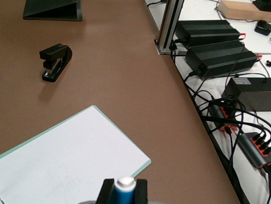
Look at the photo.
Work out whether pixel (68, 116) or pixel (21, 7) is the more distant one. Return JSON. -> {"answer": "pixel (21, 7)"}
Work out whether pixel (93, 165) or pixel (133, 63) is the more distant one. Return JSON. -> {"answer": "pixel (133, 63)"}
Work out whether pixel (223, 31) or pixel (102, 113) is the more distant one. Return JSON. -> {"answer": "pixel (223, 31)"}
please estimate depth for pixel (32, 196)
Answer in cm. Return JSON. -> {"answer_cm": 43.0}
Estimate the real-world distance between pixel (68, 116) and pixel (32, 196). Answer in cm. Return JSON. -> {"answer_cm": 21.2}
